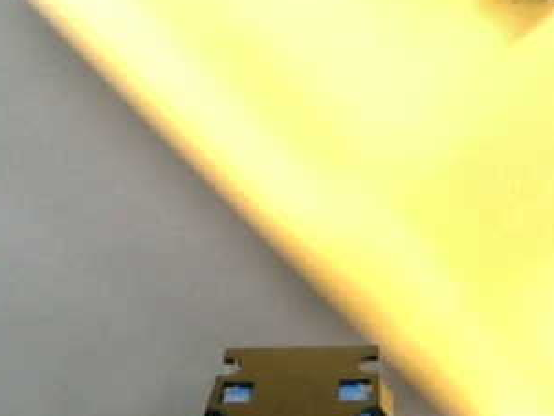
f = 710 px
**camera to the spot at 362,136 distance pls
A. 36.6 centimetres B. 14.1 centimetres C. 8.7 centimetres D. 22.7 centimetres**
D.

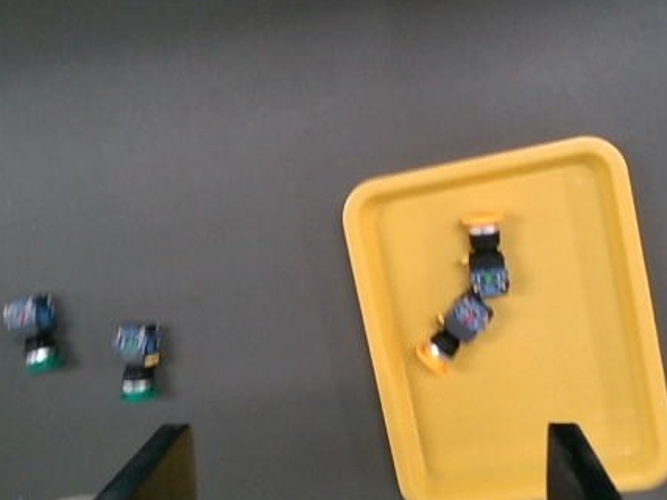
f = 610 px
**camera to the spot at 268,154 distance pls
A. 62.0 centimetres B. 32.4 centimetres**
A.

